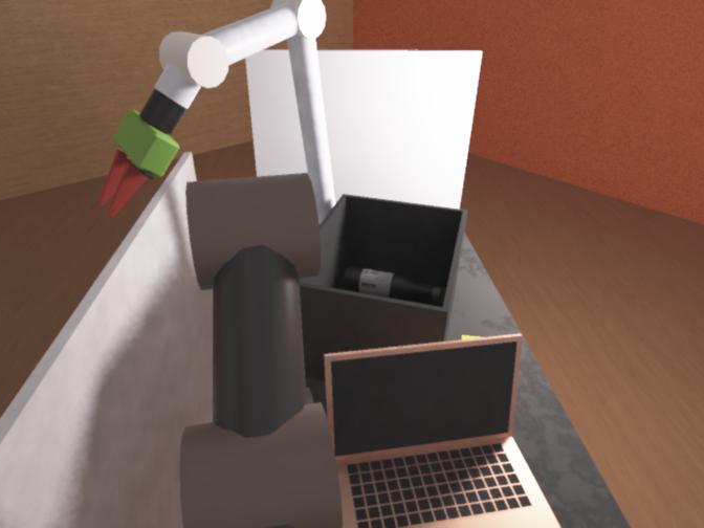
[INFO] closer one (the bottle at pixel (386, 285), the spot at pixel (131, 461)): spot at pixel (131, 461)
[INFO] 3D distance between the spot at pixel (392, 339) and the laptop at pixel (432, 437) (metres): 0.17
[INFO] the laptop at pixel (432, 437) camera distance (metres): 0.79
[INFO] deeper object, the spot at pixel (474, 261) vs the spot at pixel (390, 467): spot at pixel (474, 261)
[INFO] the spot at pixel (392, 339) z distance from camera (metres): 0.84
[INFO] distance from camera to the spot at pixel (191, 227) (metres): 0.42
